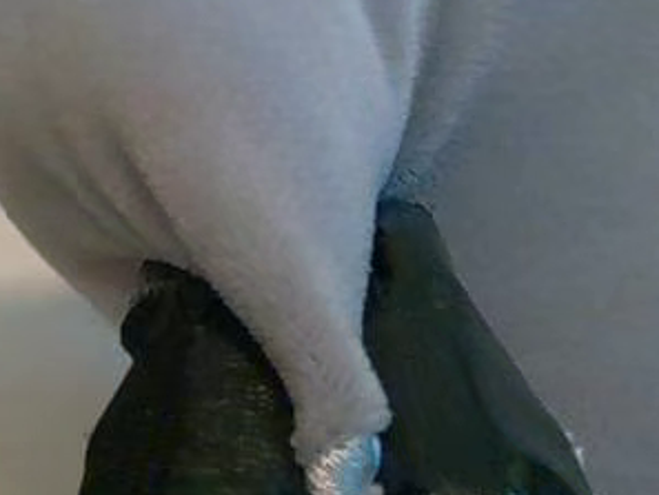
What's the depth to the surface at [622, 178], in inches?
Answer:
4.1 in
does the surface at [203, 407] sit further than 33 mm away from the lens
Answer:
yes
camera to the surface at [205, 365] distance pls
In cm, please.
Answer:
6.6 cm
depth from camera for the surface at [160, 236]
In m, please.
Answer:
0.078 m
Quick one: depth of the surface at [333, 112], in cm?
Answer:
7.5 cm
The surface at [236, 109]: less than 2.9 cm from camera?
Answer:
no
